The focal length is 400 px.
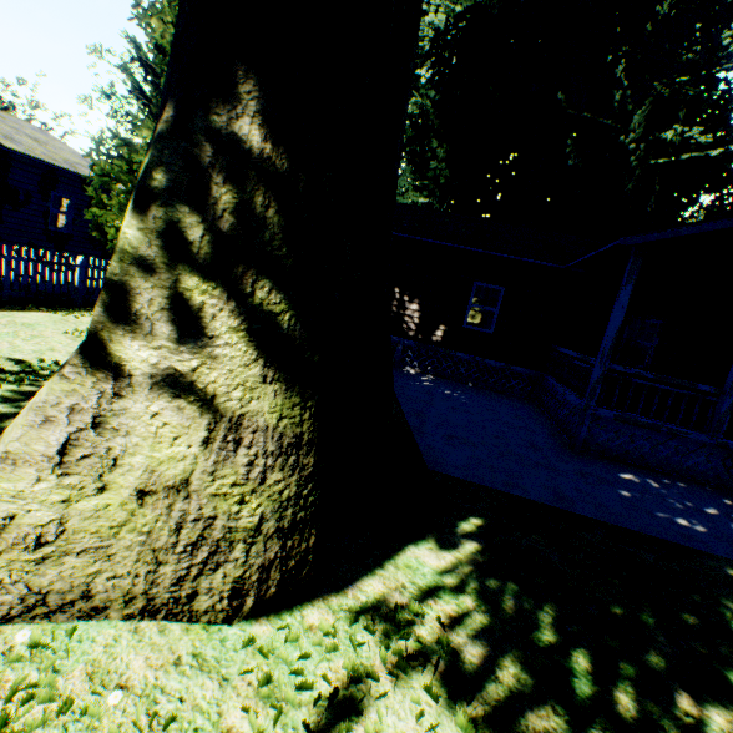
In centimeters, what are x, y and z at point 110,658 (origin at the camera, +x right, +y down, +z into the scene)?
(-149, 171, 238)

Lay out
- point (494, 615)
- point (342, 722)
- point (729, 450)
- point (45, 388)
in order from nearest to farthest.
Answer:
1. point (342, 722)
2. point (45, 388)
3. point (494, 615)
4. point (729, 450)

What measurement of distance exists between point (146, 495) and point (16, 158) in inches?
780

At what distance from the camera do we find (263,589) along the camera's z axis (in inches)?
109

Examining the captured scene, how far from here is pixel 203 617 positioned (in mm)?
2708

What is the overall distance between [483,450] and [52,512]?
647cm

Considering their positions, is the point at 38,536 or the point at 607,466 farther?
the point at 607,466

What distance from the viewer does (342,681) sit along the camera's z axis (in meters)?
2.52

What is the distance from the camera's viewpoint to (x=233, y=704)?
2.26 meters

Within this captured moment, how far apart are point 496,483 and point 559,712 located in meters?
3.59

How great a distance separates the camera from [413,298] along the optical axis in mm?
14040

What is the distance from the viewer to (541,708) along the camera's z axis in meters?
2.60

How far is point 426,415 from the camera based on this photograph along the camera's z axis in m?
8.97

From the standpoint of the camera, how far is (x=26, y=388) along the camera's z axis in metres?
5.86

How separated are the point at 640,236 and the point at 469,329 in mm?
6613

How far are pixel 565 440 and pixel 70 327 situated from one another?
1222cm

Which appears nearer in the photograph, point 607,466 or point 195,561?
point 195,561

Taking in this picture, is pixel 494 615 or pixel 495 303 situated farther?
pixel 495 303

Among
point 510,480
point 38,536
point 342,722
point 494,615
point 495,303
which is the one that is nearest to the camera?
point 342,722

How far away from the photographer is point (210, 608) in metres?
2.69

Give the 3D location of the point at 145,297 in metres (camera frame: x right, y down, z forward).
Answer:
(-1.43, -0.45, 2.63)

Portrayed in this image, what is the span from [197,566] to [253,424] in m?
0.98

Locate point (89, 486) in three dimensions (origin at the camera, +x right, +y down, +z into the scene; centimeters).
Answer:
(-173, 75, 255)
